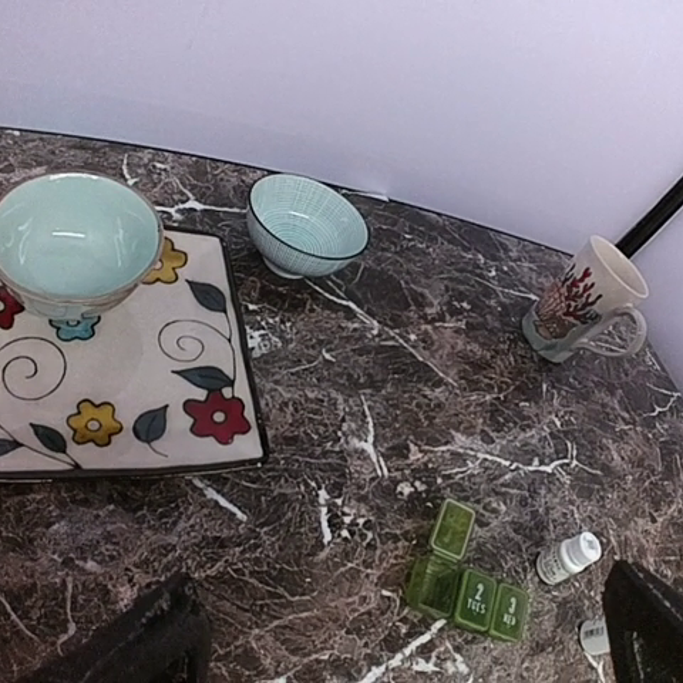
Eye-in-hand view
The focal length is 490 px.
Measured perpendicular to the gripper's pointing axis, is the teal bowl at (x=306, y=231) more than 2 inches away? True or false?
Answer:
true
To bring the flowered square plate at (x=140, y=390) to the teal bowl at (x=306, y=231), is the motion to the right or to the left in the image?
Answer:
right
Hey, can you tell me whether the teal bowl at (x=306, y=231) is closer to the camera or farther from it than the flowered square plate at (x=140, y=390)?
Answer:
farther
